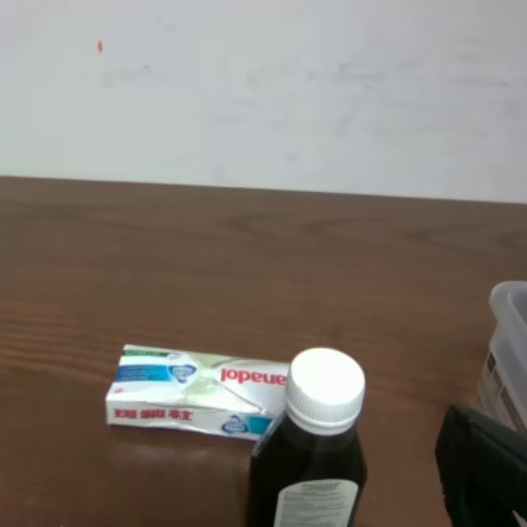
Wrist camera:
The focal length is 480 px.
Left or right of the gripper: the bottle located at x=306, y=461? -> right
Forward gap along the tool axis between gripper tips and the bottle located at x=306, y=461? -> approximately 6.7 centimetres
